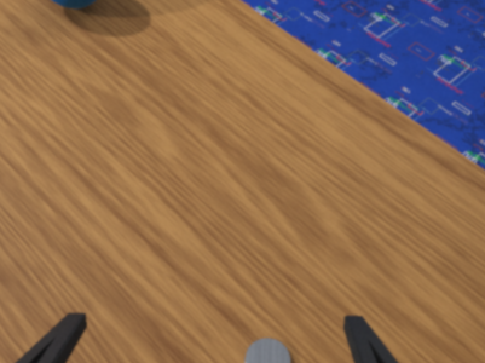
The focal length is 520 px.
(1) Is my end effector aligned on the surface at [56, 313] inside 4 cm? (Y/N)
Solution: N
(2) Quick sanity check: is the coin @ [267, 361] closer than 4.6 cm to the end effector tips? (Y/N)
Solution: N
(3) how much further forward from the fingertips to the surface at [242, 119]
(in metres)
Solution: 0.159 m
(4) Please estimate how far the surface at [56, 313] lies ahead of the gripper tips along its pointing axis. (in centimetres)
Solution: 6.6 cm
